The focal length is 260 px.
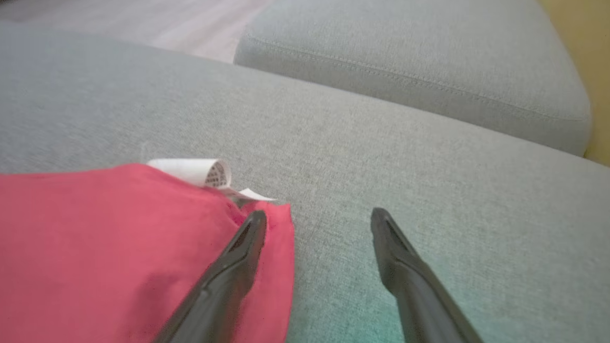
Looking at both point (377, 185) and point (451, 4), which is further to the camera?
point (451, 4)

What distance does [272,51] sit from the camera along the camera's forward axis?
40.3cm

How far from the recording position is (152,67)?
0.871ft

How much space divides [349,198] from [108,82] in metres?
0.241

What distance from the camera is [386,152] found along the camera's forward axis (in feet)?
0.617

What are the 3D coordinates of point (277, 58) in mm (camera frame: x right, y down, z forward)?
(-40, -167, 400)

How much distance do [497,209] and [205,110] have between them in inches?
8.70

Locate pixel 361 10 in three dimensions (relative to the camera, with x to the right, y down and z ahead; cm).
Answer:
(9.1, -25.9, 43.6)

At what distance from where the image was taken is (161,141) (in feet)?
0.599

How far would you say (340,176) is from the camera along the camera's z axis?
0.167 m

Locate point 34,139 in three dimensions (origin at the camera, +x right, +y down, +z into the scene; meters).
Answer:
(-0.190, -0.023, 0.183)

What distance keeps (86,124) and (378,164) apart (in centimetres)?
21.3

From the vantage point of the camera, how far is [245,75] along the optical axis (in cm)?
26.3

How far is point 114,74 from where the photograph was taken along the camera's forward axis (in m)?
0.252

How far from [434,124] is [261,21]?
33.9 cm

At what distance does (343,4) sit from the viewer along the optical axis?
454mm

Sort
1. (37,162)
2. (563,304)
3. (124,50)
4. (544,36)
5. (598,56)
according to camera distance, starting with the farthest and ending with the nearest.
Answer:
1. (544,36)
2. (598,56)
3. (124,50)
4. (37,162)
5. (563,304)

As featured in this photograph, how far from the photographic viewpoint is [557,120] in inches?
12.30

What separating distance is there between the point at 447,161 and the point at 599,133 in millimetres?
311

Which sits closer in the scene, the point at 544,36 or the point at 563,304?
the point at 563,304

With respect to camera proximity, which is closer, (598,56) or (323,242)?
(323,242)

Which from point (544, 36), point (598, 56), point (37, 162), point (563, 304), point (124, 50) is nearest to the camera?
point (563, 304)

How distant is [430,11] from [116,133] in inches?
19.07
